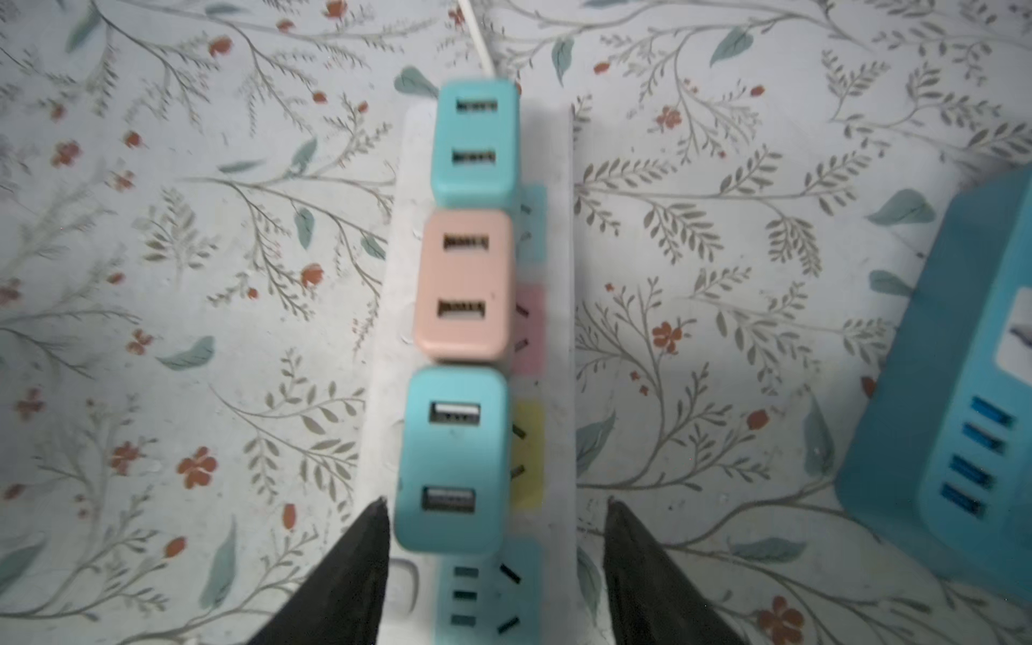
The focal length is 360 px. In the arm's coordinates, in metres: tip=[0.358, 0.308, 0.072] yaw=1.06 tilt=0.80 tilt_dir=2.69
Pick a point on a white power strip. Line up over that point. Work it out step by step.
White power strip: pixel (542, 516)
Going straight down, the gripper lands at: (492, 520)
Gap right in the picture ≈ 0.015 m
Gap up in the picture ≈ -0.004 m
Picture right, in the arm's axes = (cos(yaw), sin(yaw)) = (cos(1.06), sin(1.06)) = (0.489, 0.872)
Picture up, in the arm's axes = (-sin(yaw), cos(yaw)) = (-0.872, 0.489)
Move = gap right × picture right + gap up × picture up = 0.015 × (0.489, 0.872) + (-0.004) × (-0.872, 0.489) = (0.011, 0.011) m
Target = tip + move = (0.358, 0.308) + (0.011, 0.011) = (0.369, 0.319) m
Distance to move = √(0.011² + 0.011²) = 0.016 m
Lined up before moving (within 0.02 m)? 0.016 < 0.02, so yes
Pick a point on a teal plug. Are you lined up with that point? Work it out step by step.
Teal plug: pixel (474, 166)
Going straight down, the gripper lands at: (492, 520)
Gap right in the picture ≈ -0.004 m
Gap up in the picture ≈ 0.088 m
Picture right, in the arm's axes = (cos(yaw), sin(yaw)) = (cos(1.06), sin(1.06)) = (0.489, 0.872)
Picture up, in the arm's axes = (-sin(yaw), cos(yaw)) = (-0.872, 0.489)
Move = gap right × picture right + gap up × picture up = -0.004 × (0.489, 0.872) + 0.088 × (-0.872, 0.489) = (-0.079, 0.040) m
Target = tip + move = (0.358, 0.308) + (-0.079, 0.040) = (0.279, 0.348) m
Distance to move = √((-0.079)² + 0.040²) = 0.089 m
Lined up (within 0.02 m)? 0.089 ≥ 0.02, so no
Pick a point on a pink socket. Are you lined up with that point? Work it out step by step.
Pink socket: pixel (467, 263)
Going straight down, the gripper lands at: (492, 520)
Gap right in the picture ≈ -0.006 m
Gap up in the picture ≈ 0.061 m
Picture right, in the arm's axes = (cos(yaw), sin(yaw)) = (cos(1.06), sin(1.06)) = (0.489, 0.872)
Picture up, in the arm's axes = (-sin(yaw), cos(yaw)) = (-0.872, 0.489)
Move = gap right × picture right + gap up × picture up = -0.006 × (0.489, 0.872) + 0.061 × (-0.872, 0.489) = (-0.056, 0.025) m
Target = tip + move = (0.358, 0.308) + (-0.056, 0.025) = (0.302, 0.333) m
Distance to move = √((-0.056)² + 0.025²) = 0.061 m
Lined up (within 0.02 m)? 0.061 ≥ 0.02, so no
